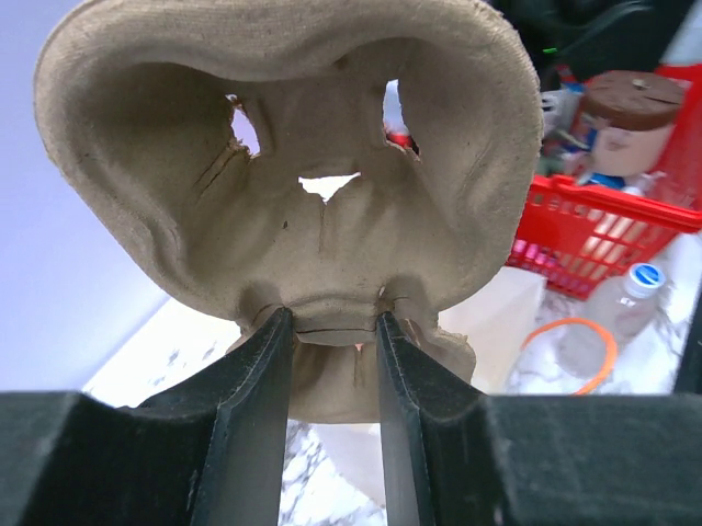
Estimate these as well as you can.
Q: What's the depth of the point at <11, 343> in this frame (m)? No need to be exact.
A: 0.54 m
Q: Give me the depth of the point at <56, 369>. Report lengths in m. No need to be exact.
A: 0.60 m
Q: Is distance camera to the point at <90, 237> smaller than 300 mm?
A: Nope
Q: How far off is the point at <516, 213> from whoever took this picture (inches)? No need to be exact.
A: 4 in
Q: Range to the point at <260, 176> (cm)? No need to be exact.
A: 15 cm
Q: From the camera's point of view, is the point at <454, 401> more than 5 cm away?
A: Yep
